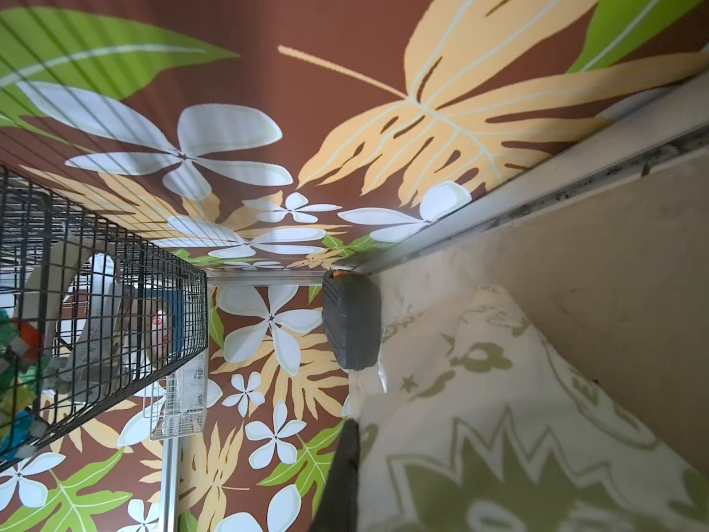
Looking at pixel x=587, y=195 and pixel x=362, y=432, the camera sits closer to pixel x=362, y=432.
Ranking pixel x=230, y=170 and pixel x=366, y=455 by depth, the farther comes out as pixel x=230, y=170.
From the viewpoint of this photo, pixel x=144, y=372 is 27 centimeters away.
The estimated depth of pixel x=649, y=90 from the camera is 15 centimeters.
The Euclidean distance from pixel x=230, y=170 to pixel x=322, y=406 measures 69 centimeters.
